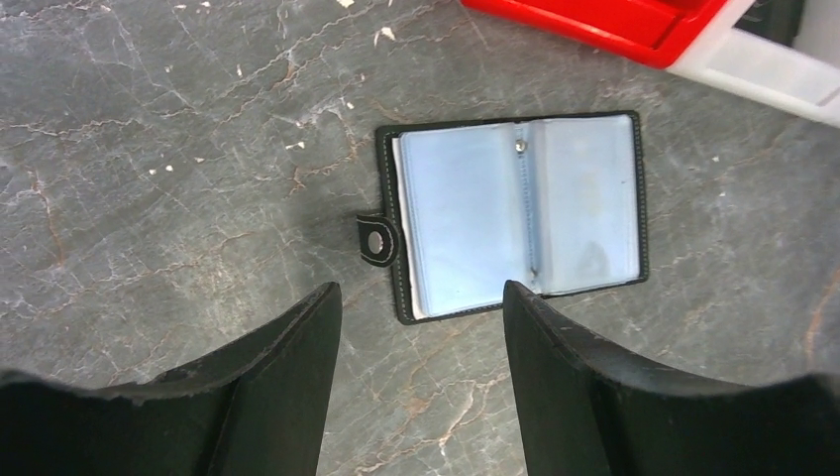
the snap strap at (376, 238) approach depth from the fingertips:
1.4 inches
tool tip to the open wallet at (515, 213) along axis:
3.0 inches
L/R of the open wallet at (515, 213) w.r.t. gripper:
Right
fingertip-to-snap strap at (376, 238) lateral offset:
Left 0.8 inches
